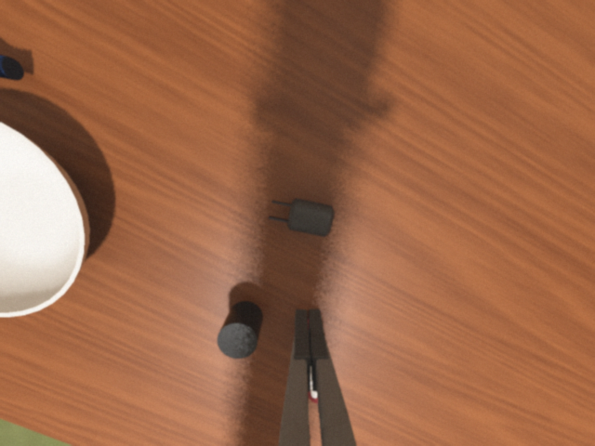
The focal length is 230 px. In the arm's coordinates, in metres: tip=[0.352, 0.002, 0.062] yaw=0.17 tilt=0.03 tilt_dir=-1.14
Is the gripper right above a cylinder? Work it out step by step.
Cylinder: at (241, 330)
Where the gripper would land: (303, 272)
Error right in the picture ~ -0.049 m
Error up in the picture ~ -0.031 m
Picture right, in the arm's axes = (cos(yaw), sin(yaw)) = (cos(0.17), sin(0.17)) = (0.986, 0.169)
Picture up, in the arm's axes = (-sin(yaw), cos(yaw)) = (-0.169, 0.986)
Move = error right * picture right + error up * picture up = -0.049 * (0.986, 0.169) + (-0.031) * (-0.169, 0.986) = (-0.043, -0.039) m
Target = tip + move = (0.352, 0.002) + (-0.043, -0.039) = (0.309, -0.037) m
Length of the move = sqrt((-0.043)**2 + (-0.039)**2) = 0.058 m
Lined up (within 0.02 m)? 0.058 >= 0.02, so no
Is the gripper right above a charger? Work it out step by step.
Charger: at (308, 216)
Where the gripper would land: (303, 272)
Error right in the picture ~ 0.003 m
Error up in the picture ~ 0.051 m
Picture right, in the arm's axes = (cos(yaw), sin(yaw)) = (cos(0.17), sin(0.17)) = (0.986, 0.169)
Picture up, in the arm's axes = (-sin(yaw), cos(yaw)) = (-0.169, 0.986)
Move = error right * picture right + error up * picture up = 0.003 * (0.986, 0.169) + 0.051 * (-0.169, 0.986) = (-0.006, 0.051) m
Target = tip + move = (0.352, 0.002) + (-0.006, 0.051) = (0.346, 0.053) m
Length of the move = sqrt((-0.006)**2 + 0.051**2) = 0.051 m
Lined up (within 0.02 m)? 0.051 >= 0.02, so no
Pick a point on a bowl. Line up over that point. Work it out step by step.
Bowl: at (36, 227)
Where the gripper would land: (303, 272)
Error right in the picture ~ -0.214 m
Error up in the picture ~ 0.045 m
Picture right, in the arm's axes = (cos(yaw), sin(yaw)) = (cos(0.17), sin(0.17)) = (0.986, 0.169)
Picture up, in the arm's axes = (-sin(yaw), cos(yaw)) = (-0.169, 0.986)
Move = error right * picture right + error up * picture up = -0.214 * (0.986, 0.169) + 0.045 * (-0.169, 0.986) = (-0.219, 0.008) m
Target = tip + move = (0.352, 0.002) + (-0.219, 0.008) = (0.133, 0.010) m
Length of the move = sqrt((-0.219)**2 + 0.008**2) = 0.219 m
Lined up before moving (within 0.02 m)? 0.219 >= 0.02, so no
